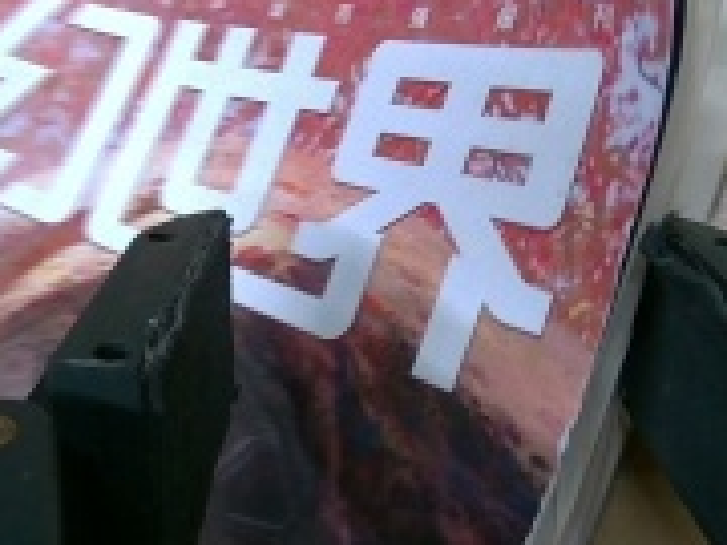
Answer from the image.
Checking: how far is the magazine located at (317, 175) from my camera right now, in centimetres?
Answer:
Roughly 12.2 centimetres from the viewpoint.
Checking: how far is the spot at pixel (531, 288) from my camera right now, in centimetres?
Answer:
Roughly 9.9 centimetres from the viewpoint.
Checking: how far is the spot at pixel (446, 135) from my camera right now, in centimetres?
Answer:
Roughly 11.2 centimetres from the viewpoint.
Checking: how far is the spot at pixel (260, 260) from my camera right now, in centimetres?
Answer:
Roughly 12.2 centimetres from the viewpoint.
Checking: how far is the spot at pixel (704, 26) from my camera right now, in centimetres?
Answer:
Roughly 10.5 centimetres from the viewpoint.
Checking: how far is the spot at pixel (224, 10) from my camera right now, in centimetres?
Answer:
Roughly 14.3 centimetres from the viewpoint.
